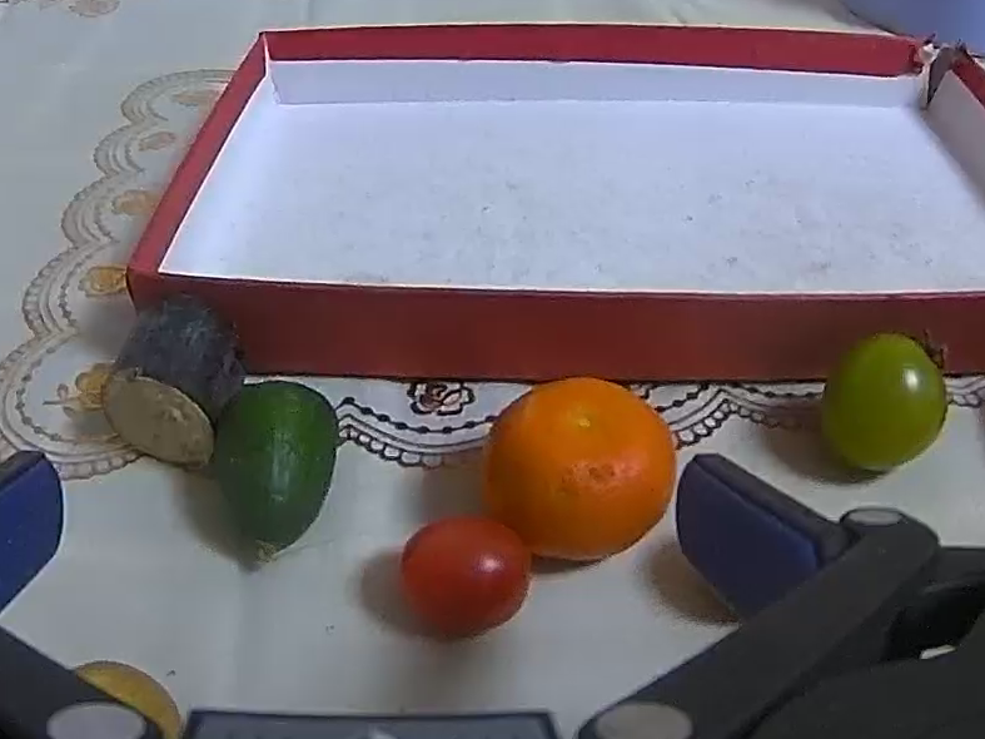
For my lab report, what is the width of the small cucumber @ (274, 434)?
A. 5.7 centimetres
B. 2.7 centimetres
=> B
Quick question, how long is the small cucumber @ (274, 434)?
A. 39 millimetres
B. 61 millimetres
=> A
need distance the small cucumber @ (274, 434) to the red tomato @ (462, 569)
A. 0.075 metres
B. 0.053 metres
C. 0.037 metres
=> B
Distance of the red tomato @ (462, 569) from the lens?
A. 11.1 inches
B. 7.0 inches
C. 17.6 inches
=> B
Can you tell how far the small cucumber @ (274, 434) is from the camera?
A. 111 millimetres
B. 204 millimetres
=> B
